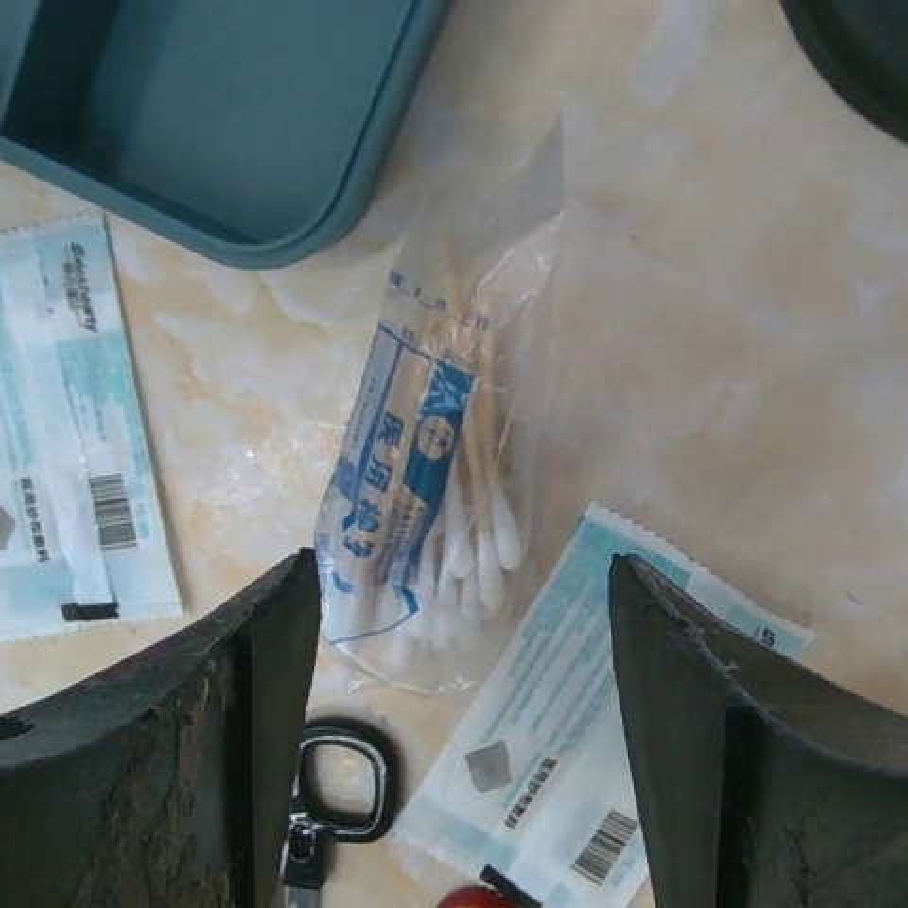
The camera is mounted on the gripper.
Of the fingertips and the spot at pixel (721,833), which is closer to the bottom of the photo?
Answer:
The spot at pixel (721,833)
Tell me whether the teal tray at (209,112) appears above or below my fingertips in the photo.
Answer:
Above
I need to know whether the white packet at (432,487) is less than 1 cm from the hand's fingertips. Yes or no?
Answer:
No
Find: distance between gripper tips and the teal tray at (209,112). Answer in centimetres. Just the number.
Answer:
13
